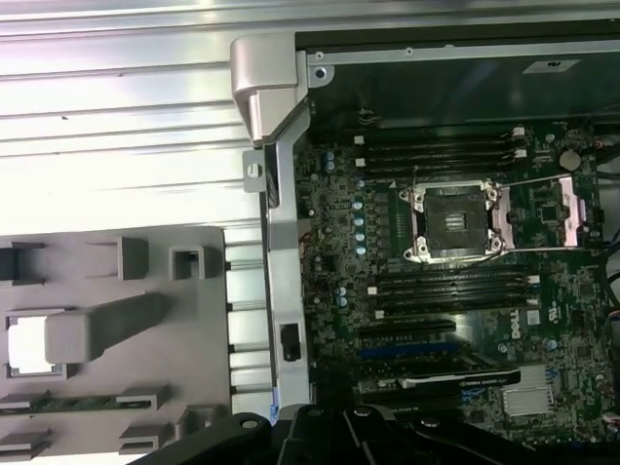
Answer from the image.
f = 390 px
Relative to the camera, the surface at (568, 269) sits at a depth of 14.3 inches.
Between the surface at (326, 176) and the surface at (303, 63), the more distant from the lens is the surface at (326, 176).
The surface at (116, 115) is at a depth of 14.8 inches.
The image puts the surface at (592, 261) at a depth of 14.4 inches.
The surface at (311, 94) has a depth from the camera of 8.7 inches.
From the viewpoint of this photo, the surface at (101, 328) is 9.5 inches away.
